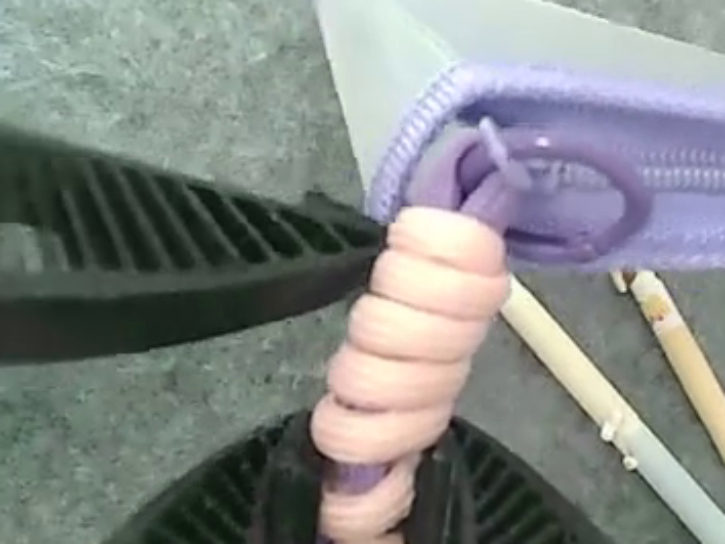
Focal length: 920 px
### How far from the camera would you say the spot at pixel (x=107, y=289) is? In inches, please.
Its depth is about 3.7 inches.

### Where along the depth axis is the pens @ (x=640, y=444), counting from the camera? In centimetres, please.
The depth is 29.7 centimetres.

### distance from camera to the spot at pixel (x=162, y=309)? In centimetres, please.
9.6 centimetres or so.

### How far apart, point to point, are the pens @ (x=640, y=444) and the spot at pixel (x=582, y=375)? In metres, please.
0.029 metres

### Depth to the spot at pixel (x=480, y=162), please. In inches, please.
Its depth is about 4.3 inches.

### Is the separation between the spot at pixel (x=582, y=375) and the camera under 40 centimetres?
Yep

